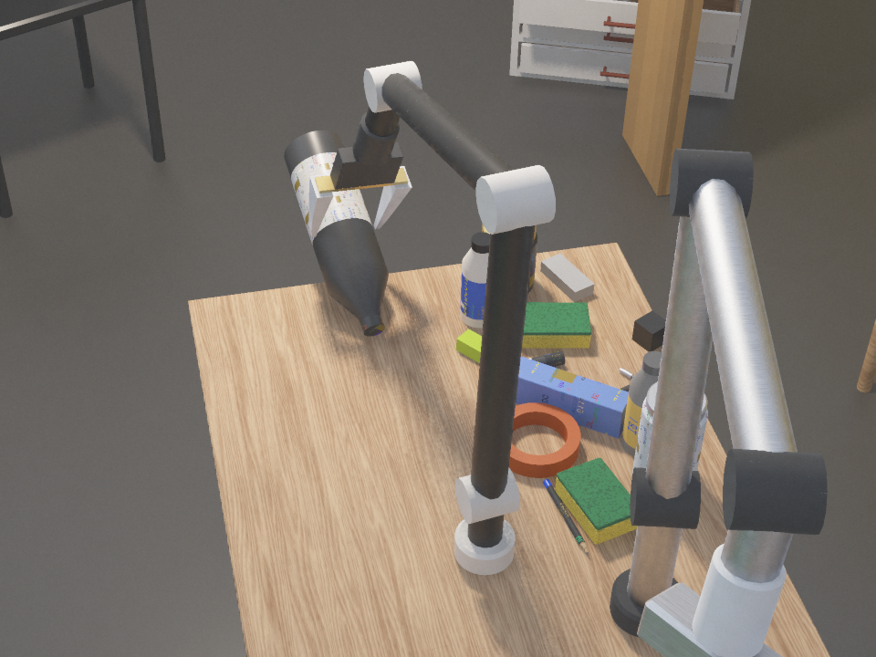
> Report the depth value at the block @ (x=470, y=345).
1.99 meters.
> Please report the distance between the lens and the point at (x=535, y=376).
1.91 meters.
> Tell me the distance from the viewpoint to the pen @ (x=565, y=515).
1.79 meters.
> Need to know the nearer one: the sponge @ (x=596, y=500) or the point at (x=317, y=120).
The sponge @ (x=596, y=500).
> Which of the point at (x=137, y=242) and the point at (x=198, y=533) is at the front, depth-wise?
The point at (x=198, y=533).
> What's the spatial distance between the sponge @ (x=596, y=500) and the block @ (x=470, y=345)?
0.32 meters.
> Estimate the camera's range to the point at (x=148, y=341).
3.01 meters.
